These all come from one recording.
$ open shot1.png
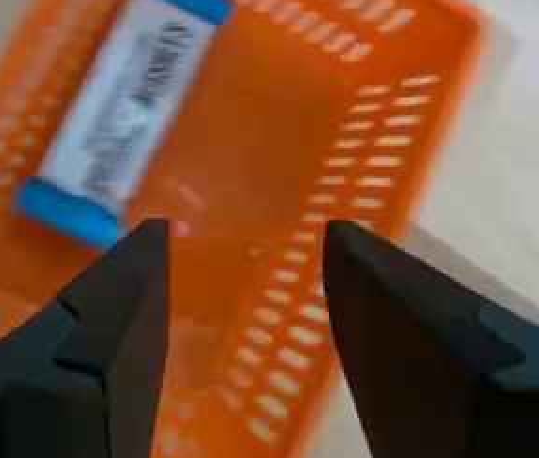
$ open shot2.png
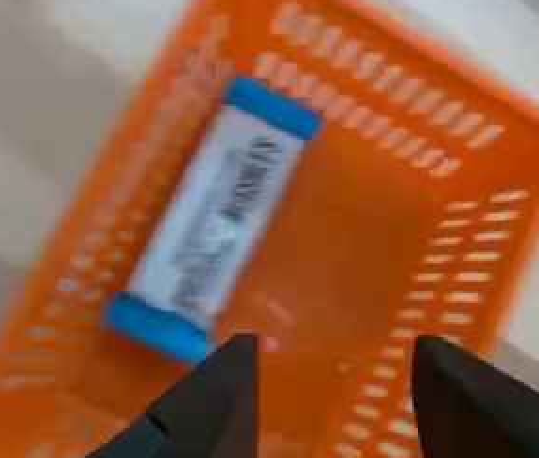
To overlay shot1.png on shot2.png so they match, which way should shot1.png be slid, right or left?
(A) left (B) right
(B)
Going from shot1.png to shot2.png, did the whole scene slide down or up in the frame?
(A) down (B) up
(A)
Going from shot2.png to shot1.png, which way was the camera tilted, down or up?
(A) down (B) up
(A)
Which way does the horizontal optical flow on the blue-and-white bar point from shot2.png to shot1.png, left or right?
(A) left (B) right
(A)
